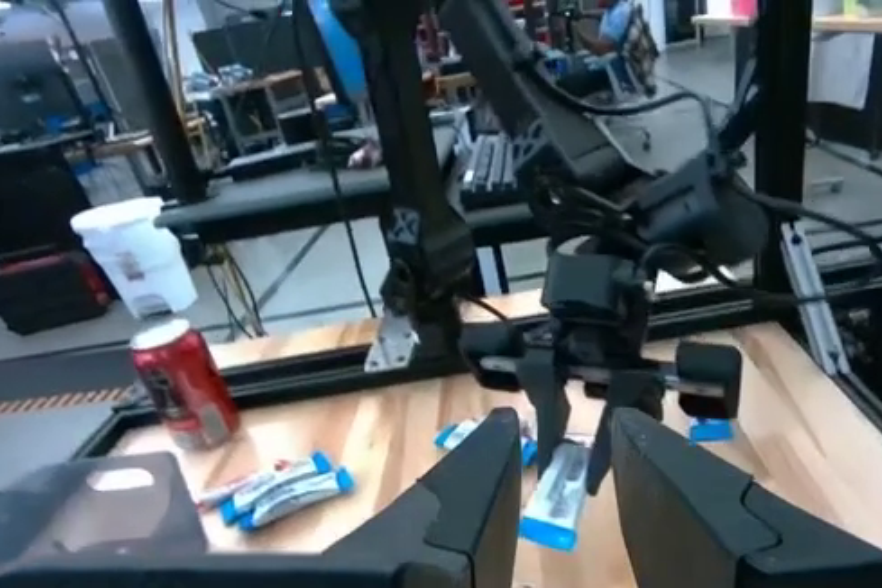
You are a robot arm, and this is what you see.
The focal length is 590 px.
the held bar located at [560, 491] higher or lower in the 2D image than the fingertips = lower
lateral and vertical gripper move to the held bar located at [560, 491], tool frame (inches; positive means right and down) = 0.6, 5.9
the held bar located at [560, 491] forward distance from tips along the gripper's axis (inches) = 7.6
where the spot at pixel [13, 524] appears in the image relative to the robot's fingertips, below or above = below
